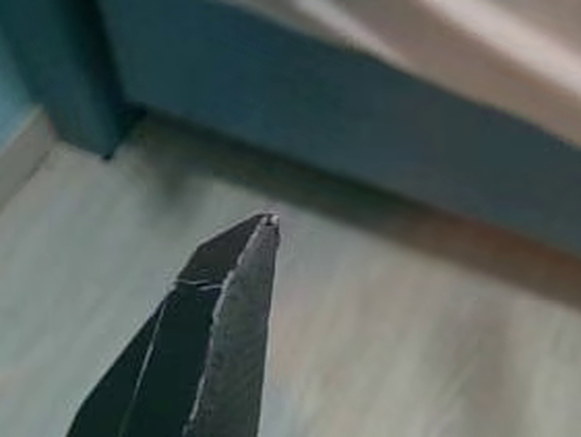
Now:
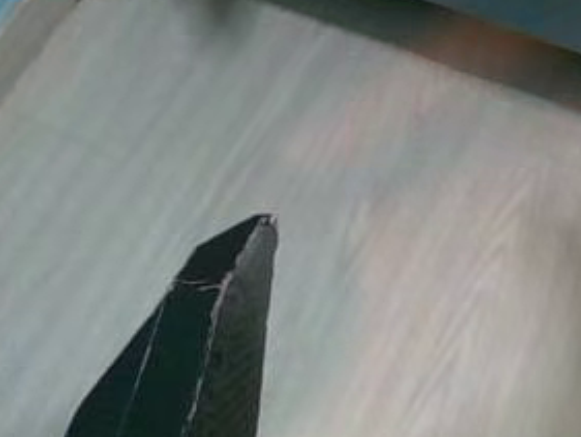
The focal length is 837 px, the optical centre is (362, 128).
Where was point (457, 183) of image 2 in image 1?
[404, 360]
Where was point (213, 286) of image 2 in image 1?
on the gripper
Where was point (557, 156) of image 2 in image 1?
[500, 331]
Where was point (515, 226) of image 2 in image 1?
[462, 404]
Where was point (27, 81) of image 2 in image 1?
out of view
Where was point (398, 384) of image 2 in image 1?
out of view
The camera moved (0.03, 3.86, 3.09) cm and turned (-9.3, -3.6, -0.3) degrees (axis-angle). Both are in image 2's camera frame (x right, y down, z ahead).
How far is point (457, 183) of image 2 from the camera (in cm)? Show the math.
Match in image 1: (404, 360)
Lens distortion: small
Without the rotation = (404, 360) rotated by (9.3, 3.6, 0.3) degrees = (454, 220)
Parallax in y = 220 - 183 = 37 px
Pixels from centre = 220 - 128 = 92 px
Depth = (focal length * move down - pixels from centre * move ahead) / parallax = (837 * 3.86 - 92 * 3.09) / 37 = (3230.82 - 284.28) / 37 = 2946.54 / 37 = 79.6 cm
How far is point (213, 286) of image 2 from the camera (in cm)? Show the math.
Match in image 1: it moves with the camera, so can't triangulate
Estimated depth: about 8.9 cm
